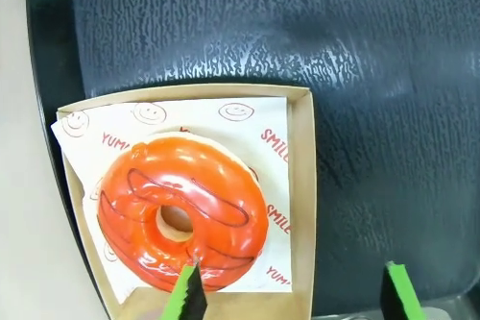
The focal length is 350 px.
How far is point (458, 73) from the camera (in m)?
0.177
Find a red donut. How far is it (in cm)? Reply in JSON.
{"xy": [222, 196], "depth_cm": 15.9}
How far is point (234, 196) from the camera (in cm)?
16.0
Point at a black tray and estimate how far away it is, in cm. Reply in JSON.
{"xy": [380, 85], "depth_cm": 18.0}
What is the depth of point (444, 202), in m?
0.205
